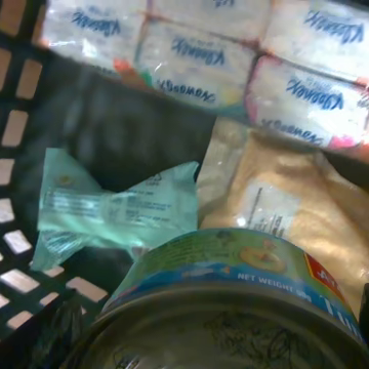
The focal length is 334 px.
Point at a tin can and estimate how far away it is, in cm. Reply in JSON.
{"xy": [230, 297], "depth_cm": 6.4}
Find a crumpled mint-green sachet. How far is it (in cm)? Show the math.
Position in the image: (107, 209)
Edge pixels: (39, 209), (196, 224)
Apparent size = √((196 − 39)² + (224 − 209)²) = 158 px
Real size ≈ 9.6 cm
Distance = focal length × real size ÷ apparent size = 334 × 9.6 ÷ 158 = 20.3 cm
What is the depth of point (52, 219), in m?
0.200
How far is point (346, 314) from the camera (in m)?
0.072
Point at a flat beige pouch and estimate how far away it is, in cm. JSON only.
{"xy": [291, 214], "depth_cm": 19.5}
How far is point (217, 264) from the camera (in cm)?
7.1
